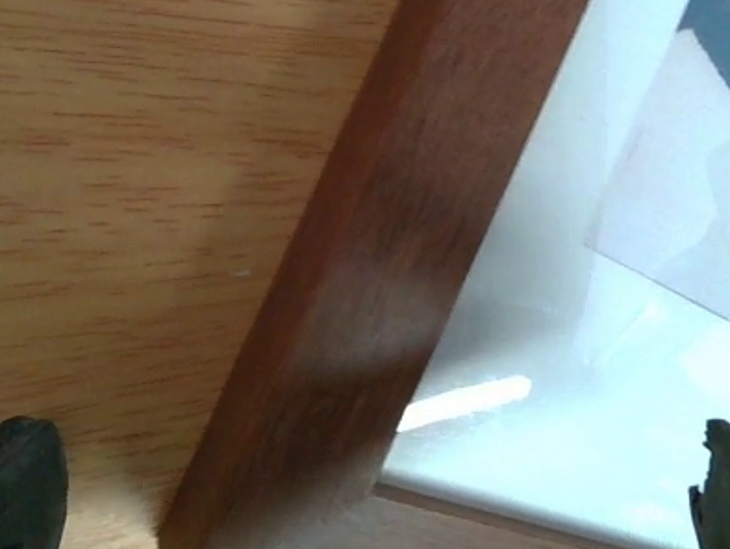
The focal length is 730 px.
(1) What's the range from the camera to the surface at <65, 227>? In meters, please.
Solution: 0.095
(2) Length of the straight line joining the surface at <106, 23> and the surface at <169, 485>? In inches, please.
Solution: 2.6
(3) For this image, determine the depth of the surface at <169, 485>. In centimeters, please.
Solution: 11.0
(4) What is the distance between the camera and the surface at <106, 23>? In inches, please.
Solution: 3.6
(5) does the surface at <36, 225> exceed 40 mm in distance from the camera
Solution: Yes.
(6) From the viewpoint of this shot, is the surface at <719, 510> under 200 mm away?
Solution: Yes.
